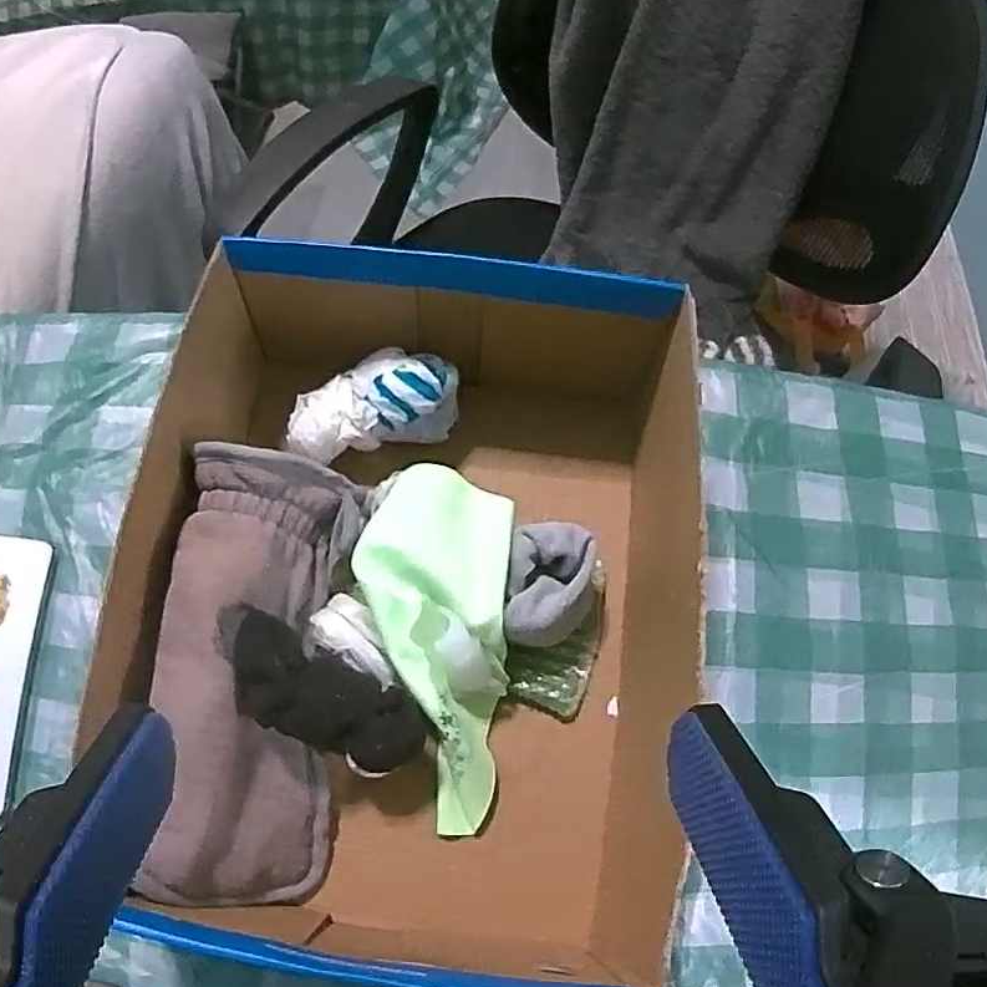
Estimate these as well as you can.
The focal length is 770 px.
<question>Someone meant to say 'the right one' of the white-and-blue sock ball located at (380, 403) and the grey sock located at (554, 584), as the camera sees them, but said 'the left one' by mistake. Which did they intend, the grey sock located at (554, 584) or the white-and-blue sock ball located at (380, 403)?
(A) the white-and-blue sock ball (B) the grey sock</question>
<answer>(B) the grey sock</answer>
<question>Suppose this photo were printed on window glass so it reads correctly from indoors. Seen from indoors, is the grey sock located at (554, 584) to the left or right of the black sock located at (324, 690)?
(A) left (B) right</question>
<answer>(B) right</answer>
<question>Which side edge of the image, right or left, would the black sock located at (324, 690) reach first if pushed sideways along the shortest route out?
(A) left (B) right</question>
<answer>(A) left</answer>
